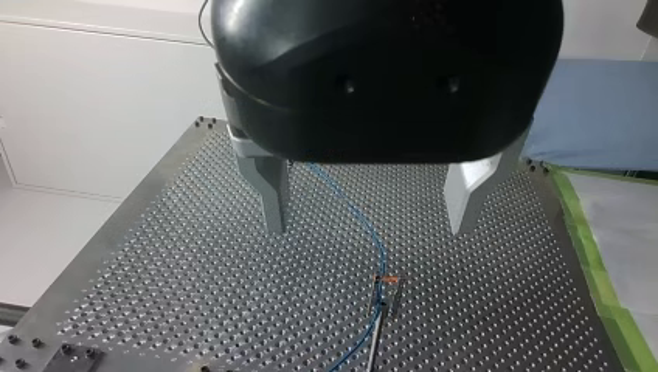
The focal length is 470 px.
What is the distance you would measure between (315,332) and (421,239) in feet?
0.909

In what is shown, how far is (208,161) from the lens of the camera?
3.173ft

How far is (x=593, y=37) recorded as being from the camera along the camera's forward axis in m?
1.517

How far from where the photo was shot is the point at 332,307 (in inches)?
26.42

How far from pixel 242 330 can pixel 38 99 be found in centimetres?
153.2

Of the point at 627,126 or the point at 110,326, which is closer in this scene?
the point at 110,326

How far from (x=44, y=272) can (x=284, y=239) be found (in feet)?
4.031

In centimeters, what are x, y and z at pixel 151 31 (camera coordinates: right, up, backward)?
(-59.1, 54.7, -152.8)

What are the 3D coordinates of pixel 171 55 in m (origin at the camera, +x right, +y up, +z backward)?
(-0.532, 0.477, -1.545)

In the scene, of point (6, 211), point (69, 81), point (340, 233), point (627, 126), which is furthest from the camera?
point (6, 211)

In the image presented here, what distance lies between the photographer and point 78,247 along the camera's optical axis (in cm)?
171.3

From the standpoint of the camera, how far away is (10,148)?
1841 millimetres

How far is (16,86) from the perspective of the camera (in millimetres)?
1680

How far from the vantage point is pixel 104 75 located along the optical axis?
1614 millimetres

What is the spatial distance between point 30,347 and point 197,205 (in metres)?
0.343

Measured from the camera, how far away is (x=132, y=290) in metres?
0.665

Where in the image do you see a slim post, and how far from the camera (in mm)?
(376, 335), 546 mm

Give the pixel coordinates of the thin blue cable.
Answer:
[382,259]

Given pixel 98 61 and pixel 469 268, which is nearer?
pixel 469 268
